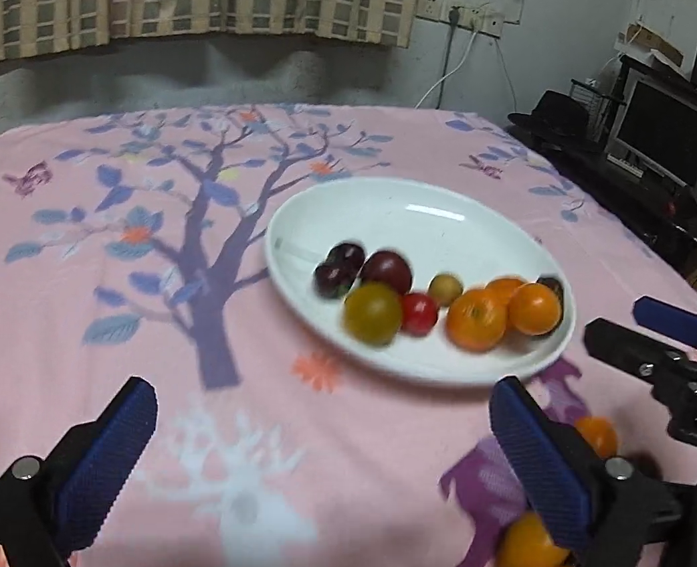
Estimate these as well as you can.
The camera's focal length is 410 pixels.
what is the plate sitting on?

it's on a pink cloth printed with trees, leaves and animals.

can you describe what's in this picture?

a white oval plate holds small round fruits in orange, red, dark purple and yellow-green on a pink patterned cloth, with dark gripper fingers in front and a monitor on a desk in the background.

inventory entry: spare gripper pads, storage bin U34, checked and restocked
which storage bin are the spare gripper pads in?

the spare gripper pads are in bin U34.

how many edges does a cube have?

twelve edges

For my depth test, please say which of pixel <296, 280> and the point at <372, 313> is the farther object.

Pixel <296, 280>.

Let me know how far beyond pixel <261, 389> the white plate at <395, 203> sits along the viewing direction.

6.9 inches.

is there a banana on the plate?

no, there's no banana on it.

